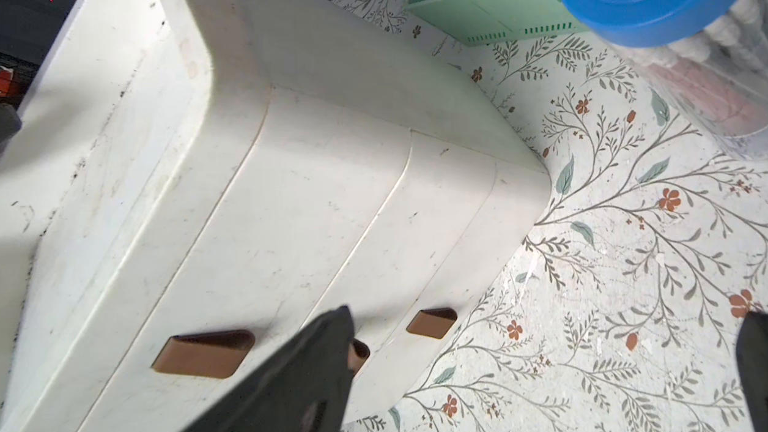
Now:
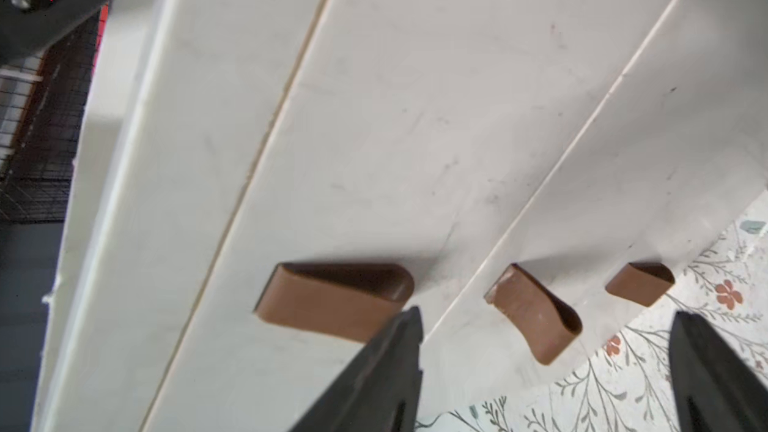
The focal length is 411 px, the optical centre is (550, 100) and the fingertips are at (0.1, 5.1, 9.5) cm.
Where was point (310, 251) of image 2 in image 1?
[191, 328]
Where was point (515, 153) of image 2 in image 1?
[317, 260]
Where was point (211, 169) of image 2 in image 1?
[144, 293]
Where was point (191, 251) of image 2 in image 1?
[123, 335]
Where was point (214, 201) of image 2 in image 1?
[141, 308]
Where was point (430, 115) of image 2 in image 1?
[263, 250]
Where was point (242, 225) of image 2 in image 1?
[153, 318]
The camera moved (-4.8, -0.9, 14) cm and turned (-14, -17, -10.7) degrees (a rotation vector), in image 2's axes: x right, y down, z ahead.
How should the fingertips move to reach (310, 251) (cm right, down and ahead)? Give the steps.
Match in image 1: (191, 328)
Lens distortion: small, but non-square pixels can throw off triangulation
Depth ≈ 10.4 cm
Right of the camera ≈ -6.1 cm
Down from the camera ≈ 3.6 cm
From the fingertips = (right, down, depth) - fingertips = (-6.1, 3.6, 10.4) - (0.1, 5.1, 9.5) = (-6.2, -1.5, 0.9) cm
Between the fingers? no
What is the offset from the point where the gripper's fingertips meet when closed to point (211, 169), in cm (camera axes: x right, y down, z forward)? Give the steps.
Match in image 1: (144, 293)
Lens distortion: small
Without the rotation = (144, 293) rotated by (14, 17, 10.7) degrees = (335, 107)
Parallax in x = 335 - 211 = 124 px
Pixels from centre = 335 - 550 = -215 px
Depth = (focal length * move right - pixels from centre * move ahead) / parallax = (411 * (-4.8) - (-215) * 14) / 124 = (-1972.8 - (-3010)) / 124 = 1037.2 / 124 = 8.4 cm
Right of the camera = (x - centre x) * depth / focal length = (211 - 550) * 8.4 / 411 = -6.9 cm
Down from the camera = (y - centre y) * depth / focal length = (169 - 100) * 8.4 / 411 = 1.4 cm
From the fingertips = (right, down, depth) - fingertips = (-6.9, 1.4, 8.4) - (0.1, 5.1, 9.5) = (-7.0, -3.7, -1.1) cm
Between the fingers? no
